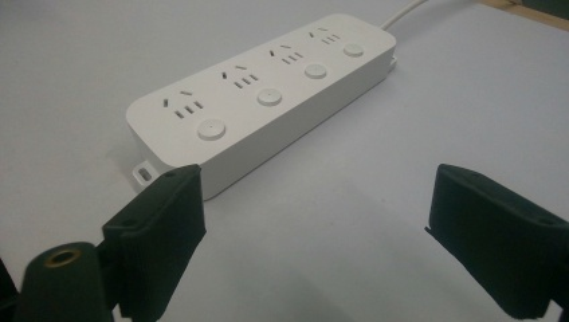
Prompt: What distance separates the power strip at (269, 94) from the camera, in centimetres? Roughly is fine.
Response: around 18 centimeters

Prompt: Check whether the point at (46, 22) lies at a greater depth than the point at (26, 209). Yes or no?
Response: yes

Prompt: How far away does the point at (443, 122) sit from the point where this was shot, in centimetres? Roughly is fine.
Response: around 22 centimeters

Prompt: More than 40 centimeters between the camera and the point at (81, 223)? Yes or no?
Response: no

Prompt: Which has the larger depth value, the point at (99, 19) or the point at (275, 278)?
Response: the point at (99, 19)

